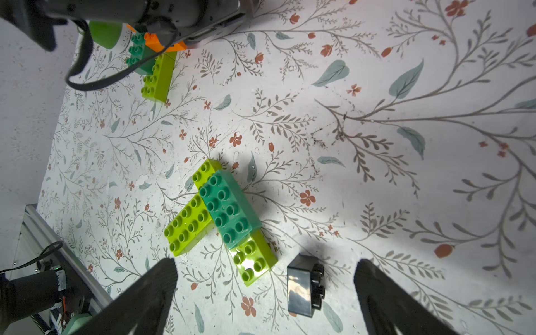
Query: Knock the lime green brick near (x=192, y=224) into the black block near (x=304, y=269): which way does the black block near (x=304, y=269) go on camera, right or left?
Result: Right
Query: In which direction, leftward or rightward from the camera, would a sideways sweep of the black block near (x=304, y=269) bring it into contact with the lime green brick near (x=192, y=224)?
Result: Leftward
